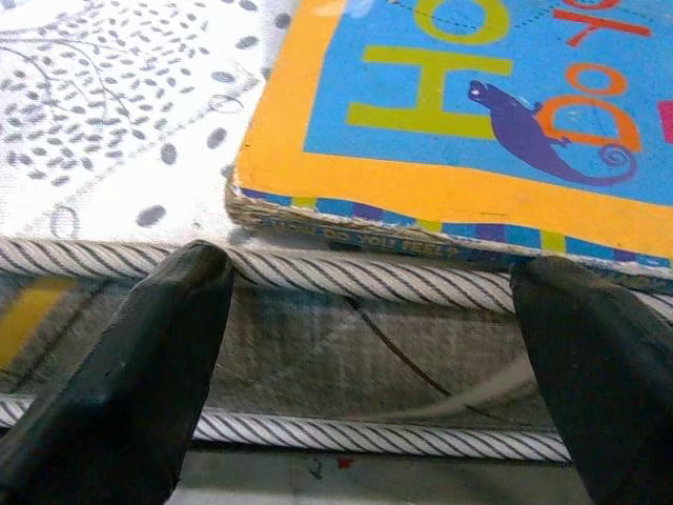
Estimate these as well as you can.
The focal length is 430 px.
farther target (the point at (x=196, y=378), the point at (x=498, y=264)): The point at (x=498, y=264).
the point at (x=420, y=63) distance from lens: 127 mm.
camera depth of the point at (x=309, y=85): 124 mm.
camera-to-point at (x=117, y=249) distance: 113 mm.
